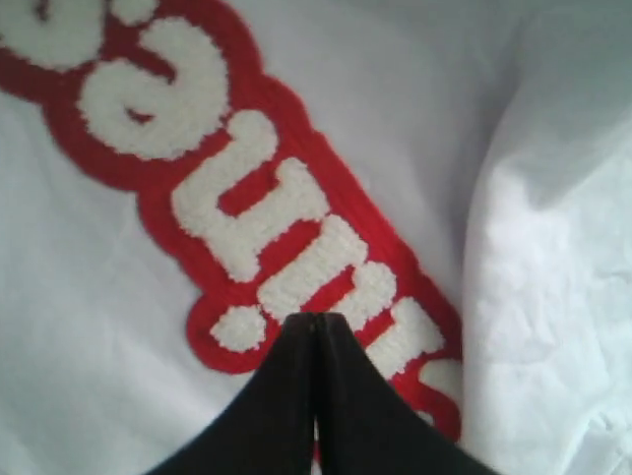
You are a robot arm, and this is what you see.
Where along the depth axis is the surface at 456,464, counting from the camera?
A. 2.4 centimeters B. 6.4 centimeters C. 3.9 centimeters
B. 6.4 centimeters
What is the distance between the camera and the surface at 414,313?
A. 33.8 centimeters B. 21.9 centimeters C. 9.3 centimeters D. 14.3 centimeters
B. 21.9 centimeters
Report the depth value at the surface at 148,262.
A. 12.4 centimeters B. 18.5 centimeters
B. 18.5 centimeters
Tell me if the surface at 167,432 is beyond 30 centimeters from the camera.
A. No B. Yes
A. No
the surface at 118,162 further from lens than the surface at 493,463
A. Yes B. No
B. No
What is the distance between the camera and the surface at 82,278?
A. 18.1 centimeters B. 12.6 centimeters
A. 18.1 centimeters
